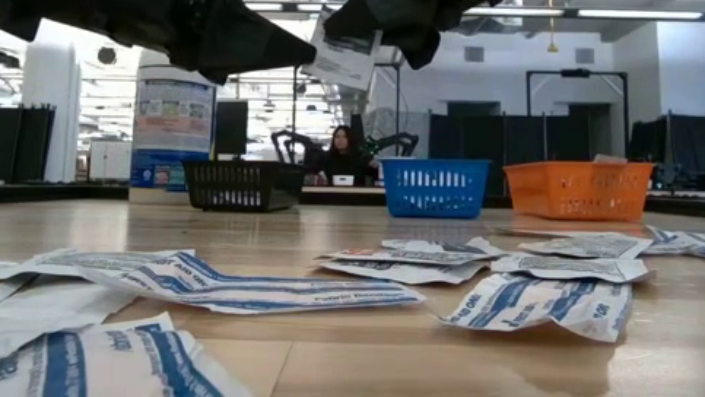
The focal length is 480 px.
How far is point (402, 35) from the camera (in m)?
0.363
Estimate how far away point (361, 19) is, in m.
0.337
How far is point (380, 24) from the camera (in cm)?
33.8
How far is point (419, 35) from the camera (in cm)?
36.5
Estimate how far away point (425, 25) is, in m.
0.394
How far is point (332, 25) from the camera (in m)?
0.341
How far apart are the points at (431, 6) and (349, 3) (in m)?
0.059
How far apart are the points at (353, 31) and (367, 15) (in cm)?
1.5
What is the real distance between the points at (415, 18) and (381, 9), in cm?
2.4
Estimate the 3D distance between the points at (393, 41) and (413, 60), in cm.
5.9
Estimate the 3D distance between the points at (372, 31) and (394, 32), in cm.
1.7
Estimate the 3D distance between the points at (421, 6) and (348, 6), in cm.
5.2
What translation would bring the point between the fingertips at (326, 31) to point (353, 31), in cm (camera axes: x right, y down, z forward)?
2.0, 0.2, -0.7
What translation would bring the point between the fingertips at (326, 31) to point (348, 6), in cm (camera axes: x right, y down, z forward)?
1.6, -1.6, -1.0
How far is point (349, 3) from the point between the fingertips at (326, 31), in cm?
2.7
